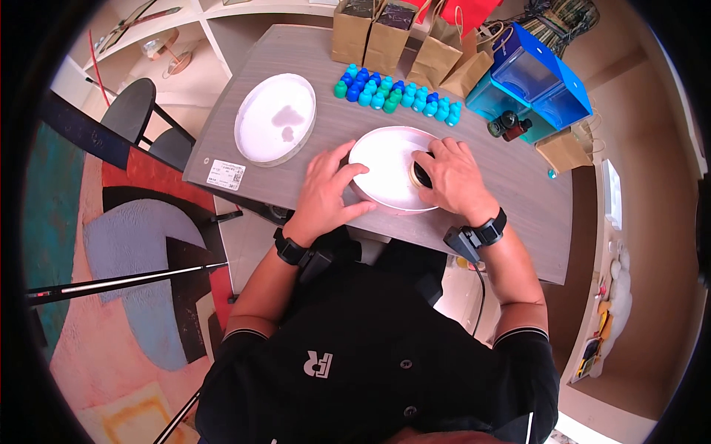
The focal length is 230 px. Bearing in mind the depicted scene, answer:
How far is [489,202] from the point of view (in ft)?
1.01

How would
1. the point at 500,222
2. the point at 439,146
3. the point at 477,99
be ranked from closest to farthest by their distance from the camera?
the point at 500,222 < the point at 439,146 < the point at 477,99

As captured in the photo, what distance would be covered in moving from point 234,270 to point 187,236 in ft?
1.25

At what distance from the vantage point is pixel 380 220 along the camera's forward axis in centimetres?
41.2

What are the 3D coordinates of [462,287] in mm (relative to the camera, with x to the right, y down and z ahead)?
(504, 302, 1104)

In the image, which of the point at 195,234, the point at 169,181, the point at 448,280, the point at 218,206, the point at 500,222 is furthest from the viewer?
the point at 448,280

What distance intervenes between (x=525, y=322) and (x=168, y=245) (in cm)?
91.1

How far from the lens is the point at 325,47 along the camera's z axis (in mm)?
419

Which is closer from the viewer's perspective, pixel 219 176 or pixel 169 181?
pixel 219 176

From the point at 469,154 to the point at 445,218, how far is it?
0.14 metres

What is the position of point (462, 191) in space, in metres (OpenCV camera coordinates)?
(0.141, -0.058, 0.313)

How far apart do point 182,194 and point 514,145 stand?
1112mm

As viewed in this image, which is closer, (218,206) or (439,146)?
(439,146)

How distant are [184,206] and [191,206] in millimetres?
60

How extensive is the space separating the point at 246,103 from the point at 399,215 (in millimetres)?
384

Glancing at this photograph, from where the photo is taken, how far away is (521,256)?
298mm

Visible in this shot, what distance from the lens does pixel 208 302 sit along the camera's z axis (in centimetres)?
70.1

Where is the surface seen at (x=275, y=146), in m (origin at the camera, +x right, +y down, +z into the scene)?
(-0.172, -0.159, 0.385)

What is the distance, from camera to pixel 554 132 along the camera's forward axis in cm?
40.0

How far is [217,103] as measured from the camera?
370mm

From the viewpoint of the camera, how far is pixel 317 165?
35.8 centimetres

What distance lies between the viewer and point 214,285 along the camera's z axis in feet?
2.56

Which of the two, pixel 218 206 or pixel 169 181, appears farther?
pixel 218 206
